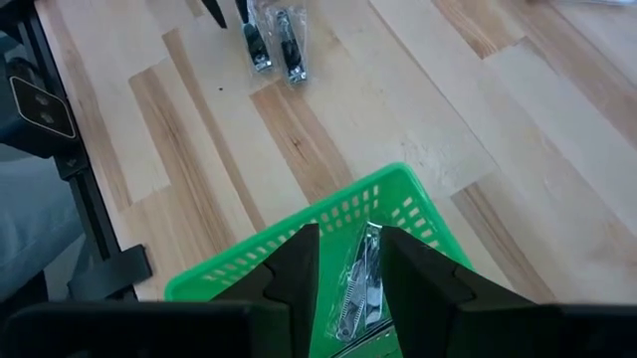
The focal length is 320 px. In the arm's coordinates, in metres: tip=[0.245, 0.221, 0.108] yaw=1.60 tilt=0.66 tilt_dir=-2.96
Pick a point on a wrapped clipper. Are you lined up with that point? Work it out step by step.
Wrapped clipper: at (363, 273)
Spot straight below the gripper: (355, 256)
Offset right in the picture ≈ 0.006 m
Offset up in the picture ≈ -0.011 m
Picture right, in the arm's axes = (cos(yaw), sin(yaw)) = (cos(1.60), sin(1.60)) = (-0.029, 1.000)
Picture up, in the arm's axes = (-sin(yaw), cos(yaw)) = (-1.000, -0.029)
Move = offset right × picture right + offset up × picture up = 0.006 × (-0.029, 1.000) + (-0.011) × (-1.000, -0.029) = (0.011, 0.006) m
Target = tip + move = (0.245, 0.221) + (0.011, 0.006) = (0.256, 0.227) m
Distance to move = √(0.011² + 0.006²) = 0.013 m
Lined up (within 0.02 m)? 0.013 < 0.02, so yes
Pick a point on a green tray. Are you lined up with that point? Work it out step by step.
Green tray: at (335, 251)
Spot straight below the gripper: (355, 256)
Offset right in the picture ≈ -0.013 m
Offset up in the picture ≈ 0.003 m
Picture right, in the arm's axes = (cos(yaw), sin(yaw)) = (cos(1.60), sin(1.60)) = (-0.029, 1.000)
Picture up, in the arm's axes = (-sin(yaw), cos(yaw)) = (-1.000, -0.029)
Move = offset right × picture right + offset up × picture up = -0.013 × (-0.029, 1.000) + 0.003 × (-1.000, -0.029) = (-0.003, -0.013) m
Target = tip + move = (0.245, 0.221) + (-0.003, -0.013) = (0.242, 0.208) m
Distance to move = √((-0.003)² + (-0.013)²) = 0.013 m
Lined up (within 0.02 m)? 0.013 < 0.02, so yes
